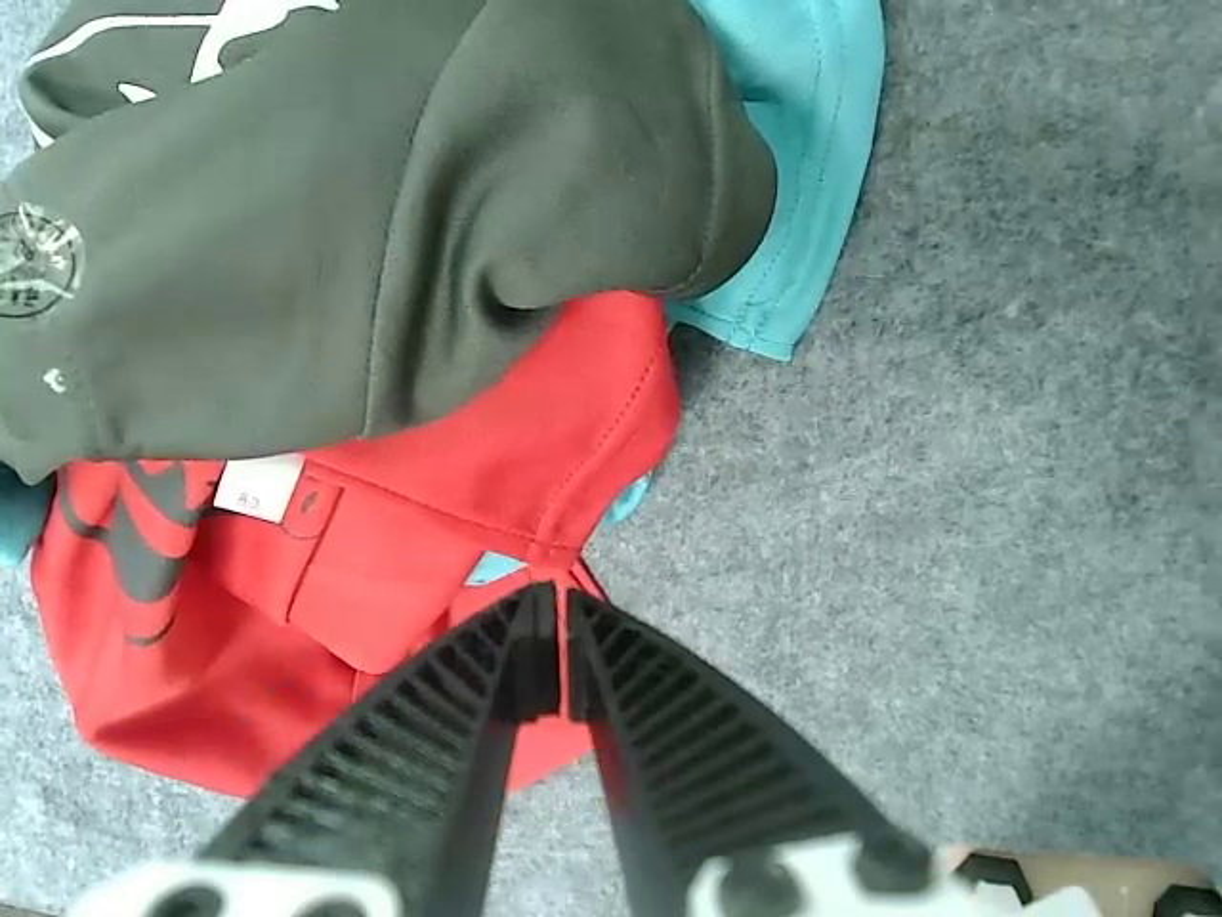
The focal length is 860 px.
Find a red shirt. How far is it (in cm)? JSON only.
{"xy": [438, 518], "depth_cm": 20.4}
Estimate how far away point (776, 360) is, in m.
0.244
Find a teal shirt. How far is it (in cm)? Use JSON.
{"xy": [810, 113], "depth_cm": 21.7}
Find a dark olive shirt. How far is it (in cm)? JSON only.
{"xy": [382, 211], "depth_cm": 16.4}
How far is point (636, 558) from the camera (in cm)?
26.1
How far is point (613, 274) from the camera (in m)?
0.167
